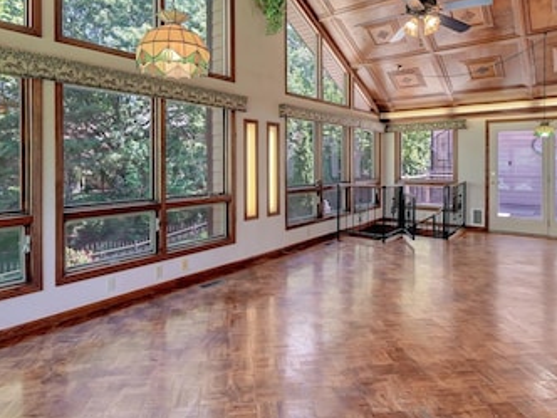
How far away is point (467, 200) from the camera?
9218 millimetres

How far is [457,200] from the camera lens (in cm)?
924

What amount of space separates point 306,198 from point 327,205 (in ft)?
2.37

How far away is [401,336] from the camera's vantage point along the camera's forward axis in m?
3.78

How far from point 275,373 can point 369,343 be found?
0.91 meters

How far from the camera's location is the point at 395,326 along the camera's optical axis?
13.1 ft

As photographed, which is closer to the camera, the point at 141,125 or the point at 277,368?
the point at 277,368

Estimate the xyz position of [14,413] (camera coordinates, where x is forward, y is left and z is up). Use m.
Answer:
(2.71, 1.58, -1.21)

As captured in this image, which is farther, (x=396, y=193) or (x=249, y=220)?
(x=396, y=193)

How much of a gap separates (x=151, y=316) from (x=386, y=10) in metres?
5.57

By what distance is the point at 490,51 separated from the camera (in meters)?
6.94

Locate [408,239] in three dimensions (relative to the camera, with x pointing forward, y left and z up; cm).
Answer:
(827, -248, -53)

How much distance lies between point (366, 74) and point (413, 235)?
3376 mm

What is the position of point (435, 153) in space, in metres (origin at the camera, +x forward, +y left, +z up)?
(9.60, -3.53, 1.28)

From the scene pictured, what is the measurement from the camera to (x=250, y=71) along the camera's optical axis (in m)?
6.11

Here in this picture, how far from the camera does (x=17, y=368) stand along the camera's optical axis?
10.8ft

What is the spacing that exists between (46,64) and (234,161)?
2.73 meters

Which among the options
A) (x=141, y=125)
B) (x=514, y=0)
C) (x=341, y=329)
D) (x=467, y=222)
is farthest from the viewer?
(x=467, y=222)

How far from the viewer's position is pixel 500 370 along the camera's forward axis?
3.16 m

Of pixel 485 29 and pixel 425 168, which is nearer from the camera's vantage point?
pixel 485 29

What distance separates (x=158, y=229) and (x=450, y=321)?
10.7ft

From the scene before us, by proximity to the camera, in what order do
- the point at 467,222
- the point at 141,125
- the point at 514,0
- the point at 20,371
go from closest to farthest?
1. the point at 20,371
2. the point at 141,125
3. the point at 514,0
4. the point at 467,222

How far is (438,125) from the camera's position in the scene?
924 centimetres
